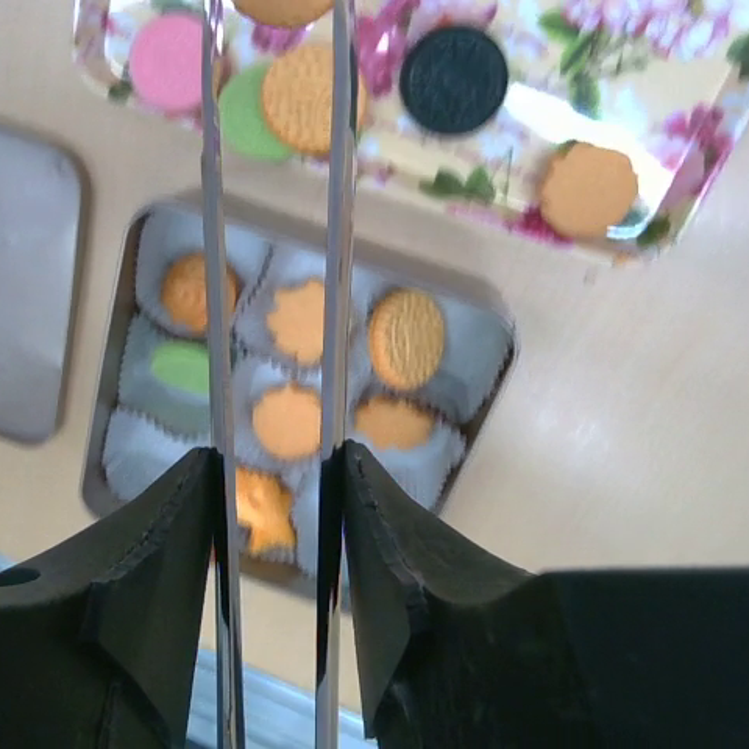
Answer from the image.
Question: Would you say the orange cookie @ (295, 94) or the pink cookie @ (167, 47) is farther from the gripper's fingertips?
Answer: The pink cookie.

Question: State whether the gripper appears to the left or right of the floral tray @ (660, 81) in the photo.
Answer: Left.

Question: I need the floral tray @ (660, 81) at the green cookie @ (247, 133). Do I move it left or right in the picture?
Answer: Left.

